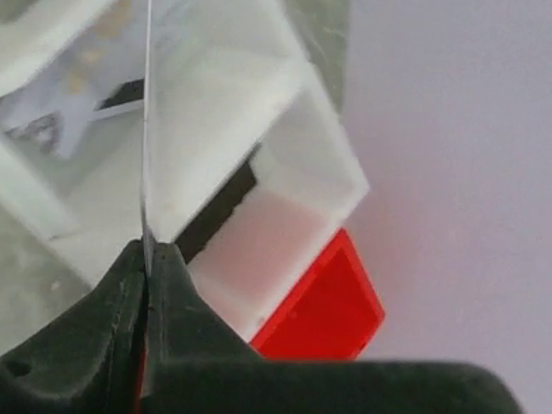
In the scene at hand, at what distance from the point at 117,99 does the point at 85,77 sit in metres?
0.027

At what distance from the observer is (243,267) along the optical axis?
0.437m

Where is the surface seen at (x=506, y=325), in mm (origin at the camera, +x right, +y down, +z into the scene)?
(161, 84, 476)

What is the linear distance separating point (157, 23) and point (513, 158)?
0.251 metres

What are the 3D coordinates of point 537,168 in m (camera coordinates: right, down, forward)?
(0.165, -0.025, 0.426)

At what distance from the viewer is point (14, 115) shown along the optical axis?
0.316m

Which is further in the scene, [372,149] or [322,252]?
[372,149]

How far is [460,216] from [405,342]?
0.133m

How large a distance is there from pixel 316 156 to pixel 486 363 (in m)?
0.209

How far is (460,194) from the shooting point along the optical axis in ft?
1.548

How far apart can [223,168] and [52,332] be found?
26.2cm

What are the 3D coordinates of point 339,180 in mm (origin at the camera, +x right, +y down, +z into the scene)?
(42, -19, 442)

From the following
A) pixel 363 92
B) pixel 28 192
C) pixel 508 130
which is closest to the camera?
pixel 28 192

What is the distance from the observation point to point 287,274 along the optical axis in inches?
16.60

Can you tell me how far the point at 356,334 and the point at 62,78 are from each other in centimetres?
31.5

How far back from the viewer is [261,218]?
1.509ft

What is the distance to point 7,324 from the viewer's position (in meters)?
0.364

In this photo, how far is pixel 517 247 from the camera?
1.483 feet

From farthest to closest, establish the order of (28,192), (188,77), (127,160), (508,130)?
(508,130)
(188,77)
(127,160)
(28,192)

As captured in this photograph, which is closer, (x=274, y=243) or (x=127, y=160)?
(x=127, y=160)

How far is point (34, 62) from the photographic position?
0.248 m

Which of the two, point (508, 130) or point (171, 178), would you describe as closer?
point (171, 178)

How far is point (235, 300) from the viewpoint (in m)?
0.422
